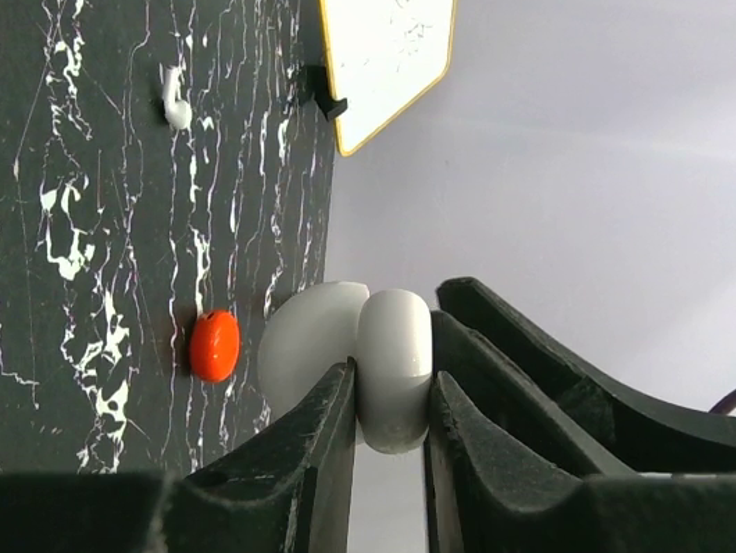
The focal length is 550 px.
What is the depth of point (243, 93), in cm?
39.9
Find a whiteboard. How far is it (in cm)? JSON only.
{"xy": [388, 22], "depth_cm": 56.8}
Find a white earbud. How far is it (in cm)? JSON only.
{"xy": [178, 111], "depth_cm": 30.6}
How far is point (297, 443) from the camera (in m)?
0.09
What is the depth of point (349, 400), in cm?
12.4
